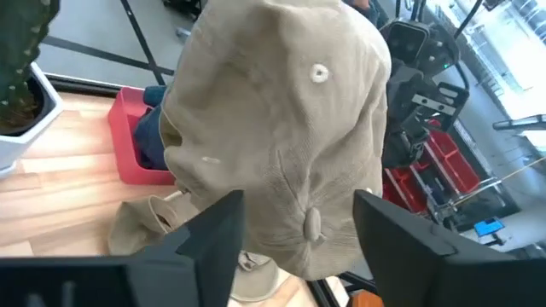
wrist view, fingers at the tan hat at <305, 150>, up or down?
up

tcp to the tan hat at <305, 150> along the approach axis, how far
1.2 inches

How far does the arm still need to advance before the fingertips are even with the white pot at <14, 144>?
6.9 inches

Camera view: the white pot at <14, 144> left or right of the gripper?
left

